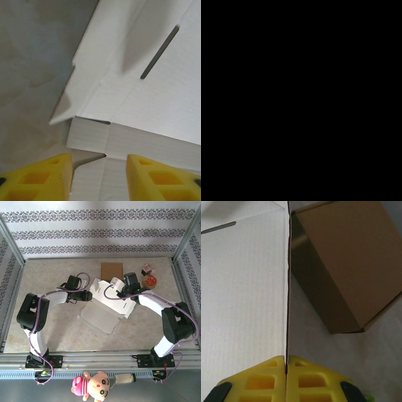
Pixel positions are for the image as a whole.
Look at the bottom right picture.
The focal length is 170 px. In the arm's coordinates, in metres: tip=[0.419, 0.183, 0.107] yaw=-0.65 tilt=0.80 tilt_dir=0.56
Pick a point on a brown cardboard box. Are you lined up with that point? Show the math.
Brown cardboard box: at (352, 269)
Spot straight below the gripper: (253, 357)
Gap right in the picture: about 0.098 m
Gap up in the picture: about 0.096 m
Picture right, in the arm's axes = (cos(yaw), sin(yaw)) = (cos(-0.65), sin(-0.65)) = (0.796, -0.605)
Picture up, in the arm's axes = (-sin(yaw), cos(yaw)) = (0.605, 0.796)
Move = gap right * picture right + gap up * picture up = 0.098 * (0.796, -0.605) + 0.096 * (0.605, 0.796) = (0.136, 0.017) m
New position = tip + move = (0.419, 0.183) + (0.136, 0.017) = (0.555, 0.200) m
Length of the move = sqrt(0.136^2 + 0.017^2) = 0.137 m
Lined up (within 0.02 m)? 0.137 >= 0.02, so no
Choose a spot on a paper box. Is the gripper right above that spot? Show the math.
Paper box: at (224, 303)
Spot straight below the gripper: (253, 357)
Gap right in the picture: about -0.035 m
Gap up in the picture: about 0.045 m
Picture right, in the arm's axes = (cos(yaw), sin(yaw)) = (cos(-0.65), sin(-0.65)) = (0.796, -0.605)
Picture up, in the arm's axes = (-sin(yaw), cos(yaw)) = (0.605, 0.796)
Move = gap right * picture right + gap up * picture up = -0.035 * (0.796, -0.605) + 0.045 * (0.605, 0.796) = (-0.001, 0.057) m
New position = tip + move = (0.419, 0.183) + (-0.001, 0.057) = (0.418, 0.240) m
Length of the move = sqrt((-0.001)^2 + 0.057^2) = 0.057 m
Lined up (within 0.02 m)? 0.057 >= 0.02, so no
